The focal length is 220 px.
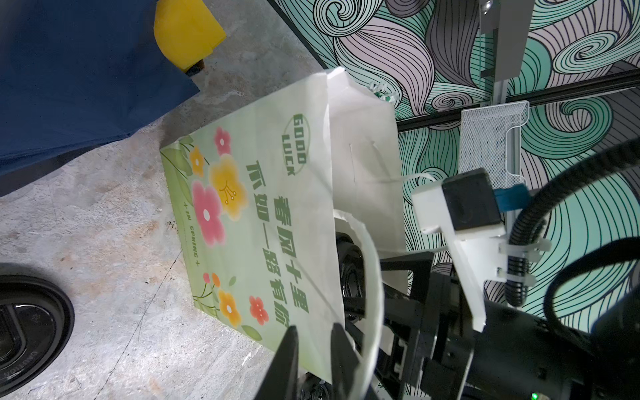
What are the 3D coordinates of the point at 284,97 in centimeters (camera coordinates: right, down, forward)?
(-1.8, -6.0, 13.2)

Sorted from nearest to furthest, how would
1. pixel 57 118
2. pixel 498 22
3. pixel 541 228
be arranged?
pixel 541 228
pixel 57 118
pixel 498 22

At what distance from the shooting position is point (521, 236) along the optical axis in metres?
0.14

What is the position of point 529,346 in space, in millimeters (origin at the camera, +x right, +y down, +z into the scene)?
(135, 82, 140)

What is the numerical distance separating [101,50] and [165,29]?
0.08 metres

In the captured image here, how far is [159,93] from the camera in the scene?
23.3cm

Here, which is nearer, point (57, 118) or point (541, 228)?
point (541, 228)

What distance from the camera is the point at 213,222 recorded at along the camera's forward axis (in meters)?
0.23

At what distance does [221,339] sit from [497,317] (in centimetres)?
36.0

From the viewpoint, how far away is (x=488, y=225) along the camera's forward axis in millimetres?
132

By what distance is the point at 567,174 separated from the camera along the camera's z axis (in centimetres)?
10.8

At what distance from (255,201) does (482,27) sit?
0.42 m

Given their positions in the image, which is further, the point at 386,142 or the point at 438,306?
the point at 386,142

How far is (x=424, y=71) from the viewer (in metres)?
0.64

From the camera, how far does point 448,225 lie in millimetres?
143

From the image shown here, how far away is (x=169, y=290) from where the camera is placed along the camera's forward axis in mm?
295

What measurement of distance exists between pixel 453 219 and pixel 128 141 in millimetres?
337

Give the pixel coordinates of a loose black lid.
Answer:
(24,329)
